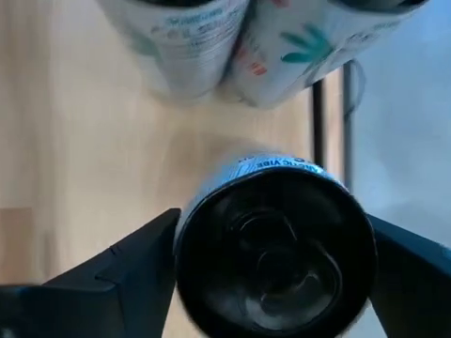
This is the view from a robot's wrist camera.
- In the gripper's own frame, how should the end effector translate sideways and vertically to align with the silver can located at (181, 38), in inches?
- It's 1.2 inches left and 2.4 inches up.
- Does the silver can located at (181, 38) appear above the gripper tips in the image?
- Yes.
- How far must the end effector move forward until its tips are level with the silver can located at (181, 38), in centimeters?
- About 1.7 centimeters, forward only.
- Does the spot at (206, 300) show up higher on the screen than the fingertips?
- No.
